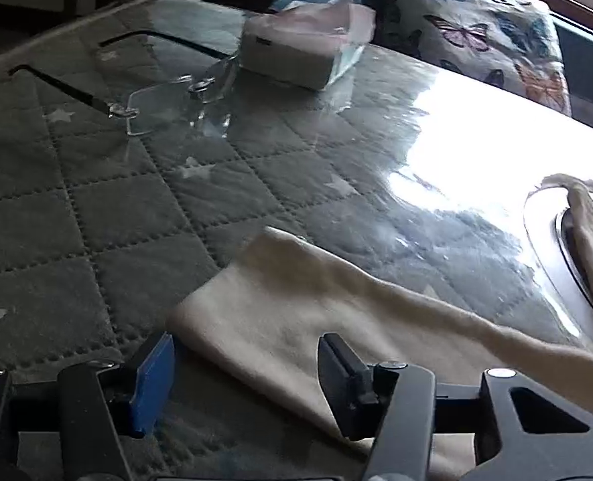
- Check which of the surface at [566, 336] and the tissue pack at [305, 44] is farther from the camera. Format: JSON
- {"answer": "tissue pack at [305, 44]"}
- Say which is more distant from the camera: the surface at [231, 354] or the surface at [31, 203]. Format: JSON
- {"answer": "surface at [31, 203]"}
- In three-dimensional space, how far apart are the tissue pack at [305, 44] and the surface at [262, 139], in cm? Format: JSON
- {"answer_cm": 11.7}
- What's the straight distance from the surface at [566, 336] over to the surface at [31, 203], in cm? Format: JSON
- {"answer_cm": 28.9}
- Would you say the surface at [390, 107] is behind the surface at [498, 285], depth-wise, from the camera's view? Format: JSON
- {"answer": true}
